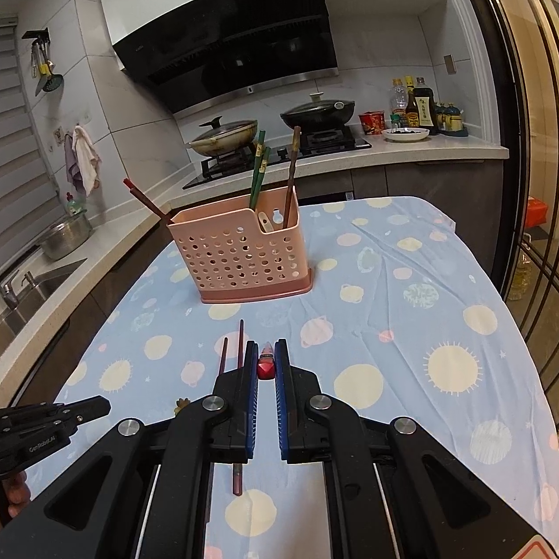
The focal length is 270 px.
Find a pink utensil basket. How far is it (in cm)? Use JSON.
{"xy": [235, 262], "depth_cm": 38.7}
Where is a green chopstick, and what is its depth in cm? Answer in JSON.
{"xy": [257, 166], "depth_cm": 35.8}
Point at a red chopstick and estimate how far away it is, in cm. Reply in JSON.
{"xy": [134, 190], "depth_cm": 32.6}
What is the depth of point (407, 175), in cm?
78.6
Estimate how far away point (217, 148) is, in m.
1.03
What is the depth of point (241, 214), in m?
0.34
